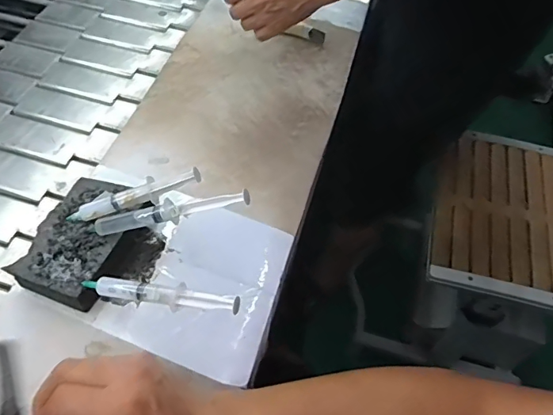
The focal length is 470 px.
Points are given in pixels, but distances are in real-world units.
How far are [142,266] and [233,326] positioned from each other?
0.113 meters

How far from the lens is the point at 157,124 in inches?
23.89

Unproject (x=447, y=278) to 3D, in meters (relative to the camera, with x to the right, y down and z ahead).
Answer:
(0.293, 0.122, 0.814)

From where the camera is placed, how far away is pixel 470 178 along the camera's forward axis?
93.5 cm

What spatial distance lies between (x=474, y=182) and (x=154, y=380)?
30.56 inches

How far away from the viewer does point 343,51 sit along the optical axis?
73.3cm

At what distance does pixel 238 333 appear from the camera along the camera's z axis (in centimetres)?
46.5

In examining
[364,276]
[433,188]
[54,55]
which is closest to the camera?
[54,55]

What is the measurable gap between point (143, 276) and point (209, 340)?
95 millimetres

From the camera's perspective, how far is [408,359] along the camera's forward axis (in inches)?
42.50

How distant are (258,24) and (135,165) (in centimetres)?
25.0

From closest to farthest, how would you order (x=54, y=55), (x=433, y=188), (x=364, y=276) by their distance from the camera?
(x=54, y=55) → (x=433, y=188) → (x=364, y=276)

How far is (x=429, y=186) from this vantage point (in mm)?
899

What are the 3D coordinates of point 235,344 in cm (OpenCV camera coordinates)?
(-3.9, 13.3, 45.8)

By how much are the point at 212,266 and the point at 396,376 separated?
0.210 meters

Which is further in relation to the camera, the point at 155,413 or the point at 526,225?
the point at 526,225

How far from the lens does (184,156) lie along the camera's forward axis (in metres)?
0.577

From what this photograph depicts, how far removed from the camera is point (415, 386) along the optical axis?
1.290 feet

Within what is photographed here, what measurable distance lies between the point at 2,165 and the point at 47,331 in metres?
0.296

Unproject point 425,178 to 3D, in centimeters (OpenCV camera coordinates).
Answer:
(28.2, -5.5, 89.6)

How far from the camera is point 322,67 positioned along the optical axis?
0.706 meters

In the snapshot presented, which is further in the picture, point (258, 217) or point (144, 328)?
point (258, 217)

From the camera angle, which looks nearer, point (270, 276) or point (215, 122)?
point (270, 276)
